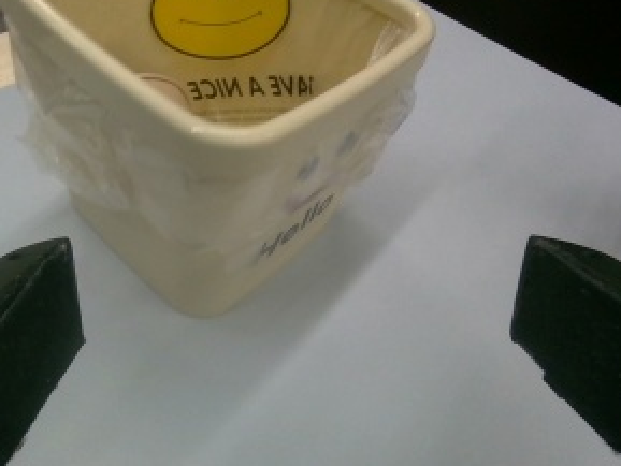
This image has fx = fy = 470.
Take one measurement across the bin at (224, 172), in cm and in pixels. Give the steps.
Real size: about 19.2 cm
Opposite edges: (29, 141), (387, 141)
Size in the image = 387 - 29 = 358 px
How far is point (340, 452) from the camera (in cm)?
23.8
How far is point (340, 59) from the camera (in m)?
0.27
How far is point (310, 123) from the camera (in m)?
0.17
